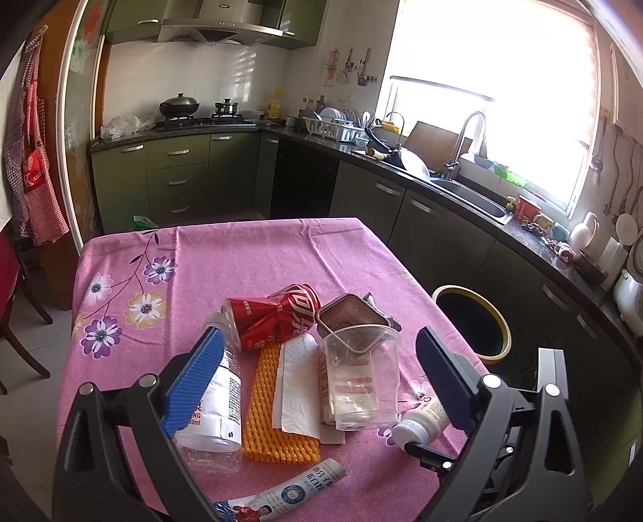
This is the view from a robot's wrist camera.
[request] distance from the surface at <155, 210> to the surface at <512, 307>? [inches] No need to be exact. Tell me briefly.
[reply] Around 83 inches.
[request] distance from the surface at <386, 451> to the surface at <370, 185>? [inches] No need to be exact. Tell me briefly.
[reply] Around 40 inches.
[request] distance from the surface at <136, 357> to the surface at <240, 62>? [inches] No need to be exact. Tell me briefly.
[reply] Around 94 inches.
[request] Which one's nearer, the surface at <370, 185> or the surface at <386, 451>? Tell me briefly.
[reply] Looks like the surface at <386, 451>.
